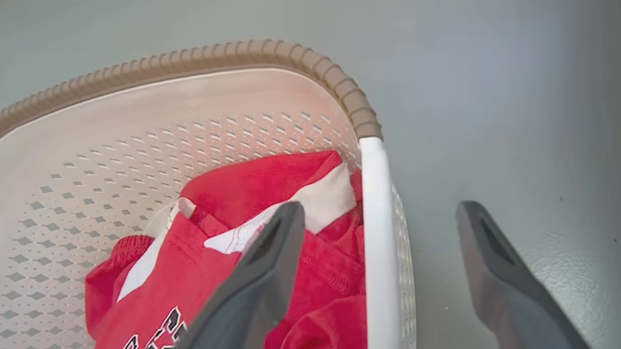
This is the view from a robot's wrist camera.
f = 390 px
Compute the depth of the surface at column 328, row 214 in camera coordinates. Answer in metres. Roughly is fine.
Approximately 0.20 m.
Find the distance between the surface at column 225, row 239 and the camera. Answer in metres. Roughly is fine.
Approximately 0.22 m.
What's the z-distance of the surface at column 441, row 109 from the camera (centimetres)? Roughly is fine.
Approximately 25 cm.
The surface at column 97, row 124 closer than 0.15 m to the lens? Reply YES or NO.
NO.
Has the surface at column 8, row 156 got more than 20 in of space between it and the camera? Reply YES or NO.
NO.
